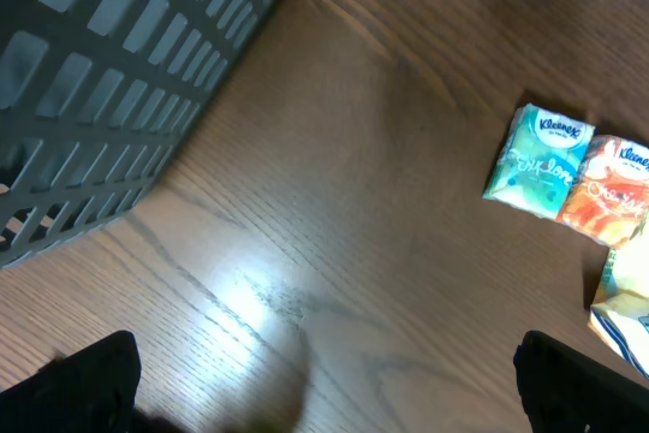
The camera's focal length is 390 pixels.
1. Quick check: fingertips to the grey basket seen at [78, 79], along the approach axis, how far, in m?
0.089
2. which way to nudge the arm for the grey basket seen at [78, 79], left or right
left
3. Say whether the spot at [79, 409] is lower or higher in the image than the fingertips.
lower
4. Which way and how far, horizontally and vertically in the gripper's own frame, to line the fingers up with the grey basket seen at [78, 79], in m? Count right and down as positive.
[-0.095, -0.054]
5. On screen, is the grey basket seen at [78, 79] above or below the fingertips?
above
